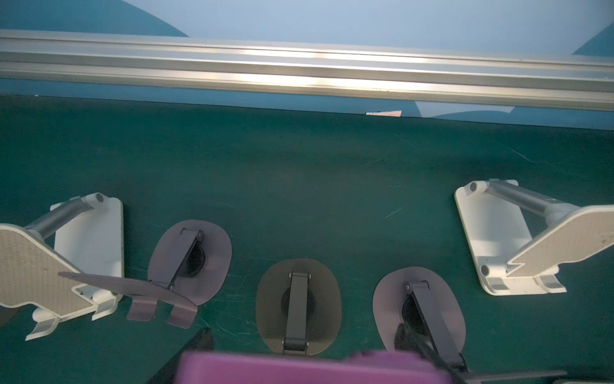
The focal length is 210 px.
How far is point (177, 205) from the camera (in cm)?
24.6
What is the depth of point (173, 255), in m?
0.202
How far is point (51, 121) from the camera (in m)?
0.292
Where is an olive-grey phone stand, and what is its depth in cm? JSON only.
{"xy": [276, 299], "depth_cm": 20.7}
